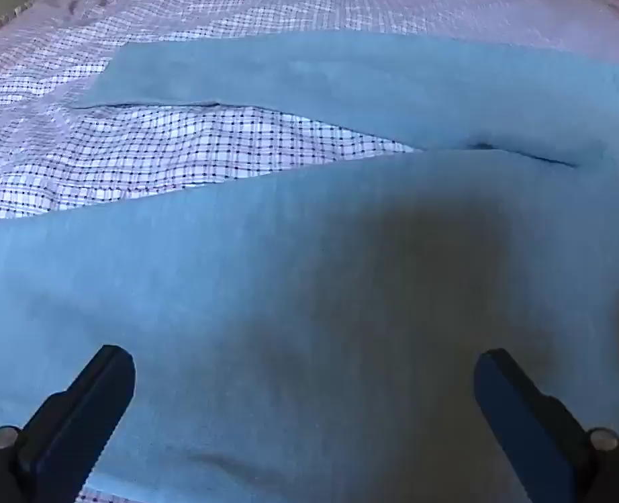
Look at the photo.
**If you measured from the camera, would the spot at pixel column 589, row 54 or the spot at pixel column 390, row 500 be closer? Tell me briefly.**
The spot at pixel column 390, row 500, by the look of it.

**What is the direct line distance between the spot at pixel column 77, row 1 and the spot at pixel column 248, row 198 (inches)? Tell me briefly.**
Best guess: 25.9 inches.

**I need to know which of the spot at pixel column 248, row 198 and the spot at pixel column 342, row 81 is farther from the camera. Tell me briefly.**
The more distant is the spot at pixel column 342, row 81.

